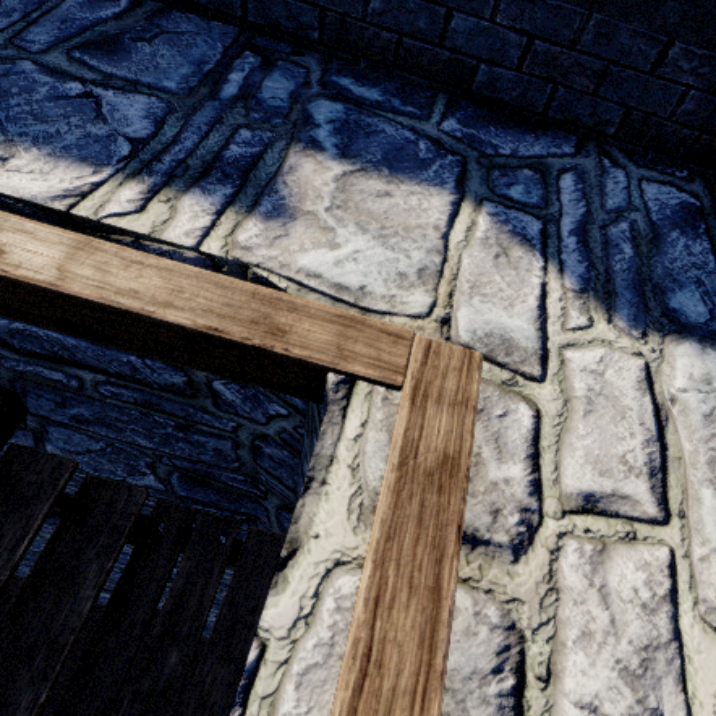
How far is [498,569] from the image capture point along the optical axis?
4.09 feet

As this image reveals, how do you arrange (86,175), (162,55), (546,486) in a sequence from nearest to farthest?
(546,486), (86,175), (162,55)

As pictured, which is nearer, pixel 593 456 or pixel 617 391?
pixel 593 456

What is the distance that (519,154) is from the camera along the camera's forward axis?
2.42 m

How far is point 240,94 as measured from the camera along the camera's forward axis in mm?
2327

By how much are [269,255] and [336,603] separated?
113cm

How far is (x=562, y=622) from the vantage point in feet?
3.89

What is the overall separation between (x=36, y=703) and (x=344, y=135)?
9.16 feet

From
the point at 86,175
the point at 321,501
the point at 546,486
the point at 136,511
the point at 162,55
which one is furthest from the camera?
the point at 136,511

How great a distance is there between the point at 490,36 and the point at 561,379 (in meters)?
1.68

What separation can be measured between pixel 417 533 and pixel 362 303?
2.57 feet

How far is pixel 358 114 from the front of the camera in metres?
2.39

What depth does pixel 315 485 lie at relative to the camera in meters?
1.31

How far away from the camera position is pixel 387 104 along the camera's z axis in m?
2.49

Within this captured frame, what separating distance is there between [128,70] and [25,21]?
19.9 inches

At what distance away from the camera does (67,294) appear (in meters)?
1.54

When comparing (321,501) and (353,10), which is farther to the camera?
(353,10)

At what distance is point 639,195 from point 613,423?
136cm

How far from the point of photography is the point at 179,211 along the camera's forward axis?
184cm

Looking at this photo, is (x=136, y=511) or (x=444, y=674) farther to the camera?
(x=136, y=511)

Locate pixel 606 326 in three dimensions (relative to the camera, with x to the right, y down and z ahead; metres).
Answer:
(0.90, -0.11, 1.84)

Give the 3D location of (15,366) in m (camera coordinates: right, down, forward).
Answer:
(-1.67, 0.06, 2.67)

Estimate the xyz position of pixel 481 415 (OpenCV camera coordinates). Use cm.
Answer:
(37, 18, 152)
